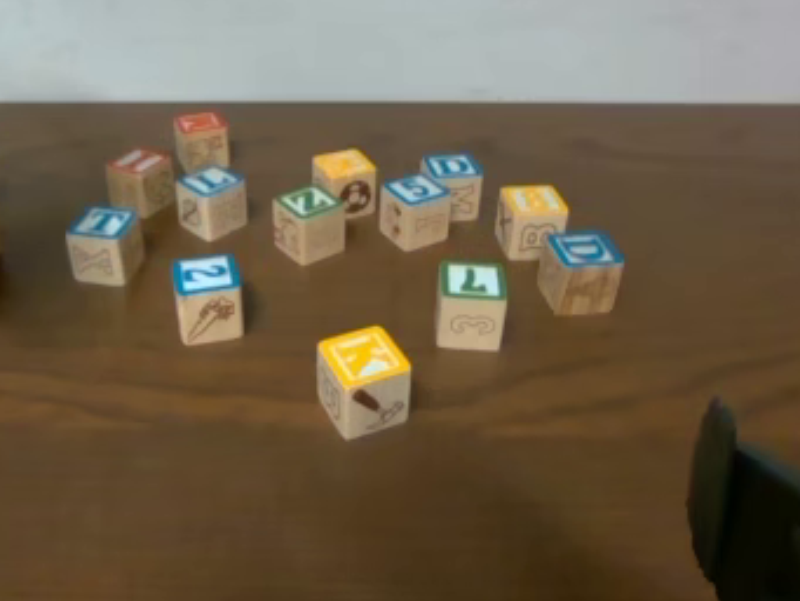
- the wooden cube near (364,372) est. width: 40 mm
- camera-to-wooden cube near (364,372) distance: 304 mm
